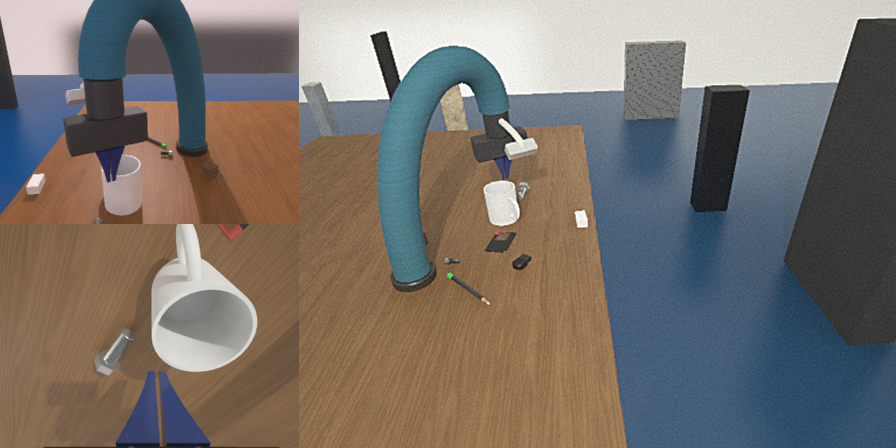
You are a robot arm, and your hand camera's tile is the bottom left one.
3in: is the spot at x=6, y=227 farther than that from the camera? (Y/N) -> Y
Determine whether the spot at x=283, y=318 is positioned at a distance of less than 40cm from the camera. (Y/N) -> Y
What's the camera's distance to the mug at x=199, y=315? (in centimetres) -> Approximately 22.7cm.
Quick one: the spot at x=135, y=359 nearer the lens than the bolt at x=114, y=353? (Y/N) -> N
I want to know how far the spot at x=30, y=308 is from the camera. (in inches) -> Approximately 9.0in.
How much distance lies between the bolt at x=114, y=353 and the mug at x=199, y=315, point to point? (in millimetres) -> About 120mm apart.
